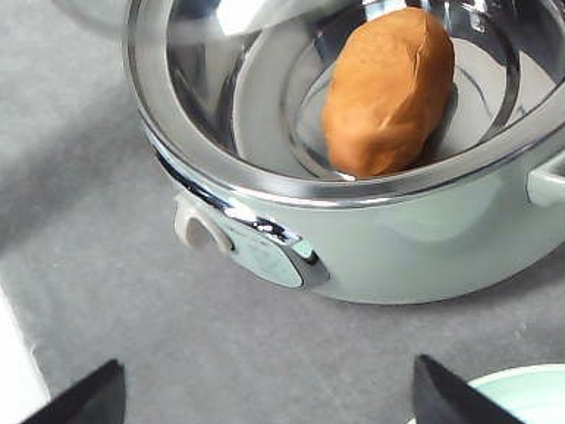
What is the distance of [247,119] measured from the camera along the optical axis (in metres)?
0.404

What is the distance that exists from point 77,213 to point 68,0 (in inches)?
8.54

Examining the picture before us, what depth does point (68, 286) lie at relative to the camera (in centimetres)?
44.4

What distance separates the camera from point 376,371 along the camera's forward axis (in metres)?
0.360

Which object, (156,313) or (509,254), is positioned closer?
(509,254)

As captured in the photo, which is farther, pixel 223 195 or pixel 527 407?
pixel 527 407

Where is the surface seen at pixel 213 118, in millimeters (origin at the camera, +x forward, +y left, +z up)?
(379, 40, 54)

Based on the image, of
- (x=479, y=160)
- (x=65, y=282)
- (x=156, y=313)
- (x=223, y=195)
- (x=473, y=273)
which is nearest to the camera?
(x=479, y=160)

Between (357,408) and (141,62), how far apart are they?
21.1 centimetres

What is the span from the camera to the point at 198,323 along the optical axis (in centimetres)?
40.4

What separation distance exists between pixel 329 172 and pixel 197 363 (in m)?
0.137

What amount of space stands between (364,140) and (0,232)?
0.989 feet

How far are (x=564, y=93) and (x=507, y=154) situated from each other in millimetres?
33

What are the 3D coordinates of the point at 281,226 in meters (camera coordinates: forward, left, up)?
(0.289, 0.001, -0.006)

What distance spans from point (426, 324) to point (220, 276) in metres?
0.129

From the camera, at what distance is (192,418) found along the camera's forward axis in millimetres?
378

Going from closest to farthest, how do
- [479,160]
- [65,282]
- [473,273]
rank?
[479,160] → [473,273] → [65,282]

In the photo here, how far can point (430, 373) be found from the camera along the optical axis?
0.120 metres

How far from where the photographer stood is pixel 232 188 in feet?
0.933

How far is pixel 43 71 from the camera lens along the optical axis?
21.52 inches

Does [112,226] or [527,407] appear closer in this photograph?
[527,407]

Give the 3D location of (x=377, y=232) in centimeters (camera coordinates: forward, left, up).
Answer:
(27.3, -3.9, -0.8)

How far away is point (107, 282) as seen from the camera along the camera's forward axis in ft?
1.433
